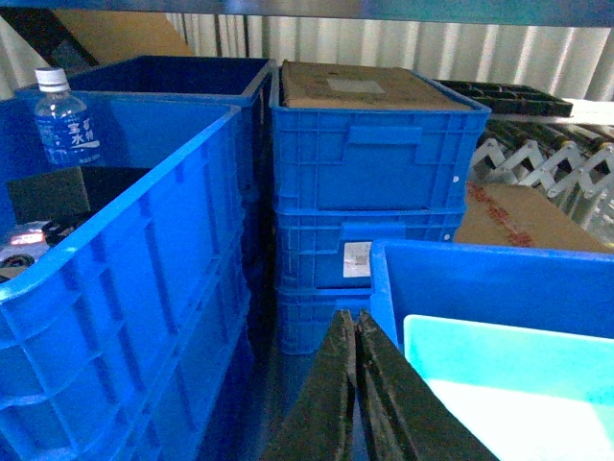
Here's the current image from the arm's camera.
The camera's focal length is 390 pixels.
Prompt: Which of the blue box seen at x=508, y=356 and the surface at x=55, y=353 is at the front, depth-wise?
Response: The surface at x=55, y=353.

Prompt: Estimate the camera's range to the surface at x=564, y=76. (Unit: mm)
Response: 1481 mm.

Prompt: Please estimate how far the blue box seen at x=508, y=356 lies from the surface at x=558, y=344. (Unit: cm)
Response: 5.7 cm.

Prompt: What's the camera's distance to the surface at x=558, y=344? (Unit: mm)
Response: 456 mm.

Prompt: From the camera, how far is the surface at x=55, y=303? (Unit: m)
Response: 0.209 m.

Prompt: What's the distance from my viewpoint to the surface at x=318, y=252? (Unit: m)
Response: 0.636 m.

